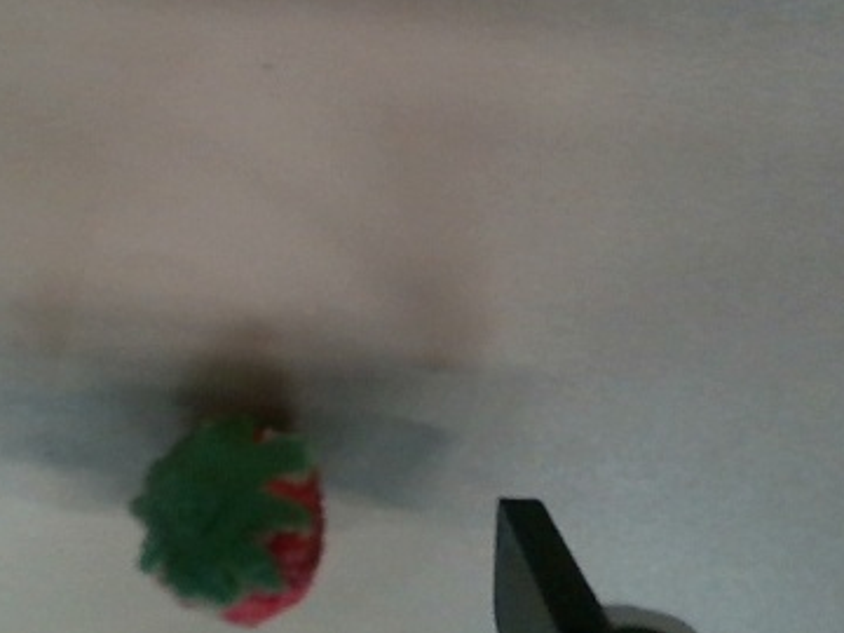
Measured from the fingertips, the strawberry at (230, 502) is 2 centimeters away.
